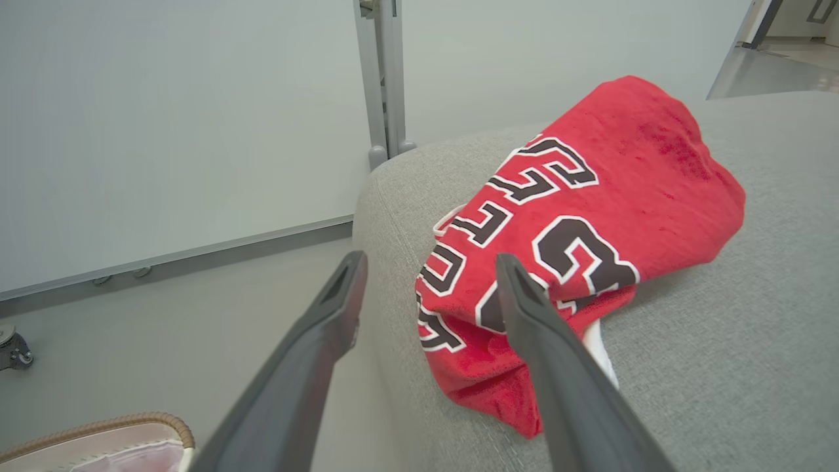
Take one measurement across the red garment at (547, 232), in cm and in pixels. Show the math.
Actual size ≈ 10.2 cm
Endpoints: (491, 177), (620, 305)
Size in the image = √((620 − 491)² + (305 − 177)²) = 182 px
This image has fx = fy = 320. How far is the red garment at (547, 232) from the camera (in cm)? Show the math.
Depth = focal length × actual size ÷ size in the image = 320 × 10.2 ÷ 182 = 17.9 cm
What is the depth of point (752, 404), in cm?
15.7
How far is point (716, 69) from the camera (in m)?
0.881
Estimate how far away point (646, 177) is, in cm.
19.5
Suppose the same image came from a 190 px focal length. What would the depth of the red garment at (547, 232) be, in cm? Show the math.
Depth = focal length × actual size ÷ size in the image = 190 × 10.2 ÷ 182 = 10.6 cm
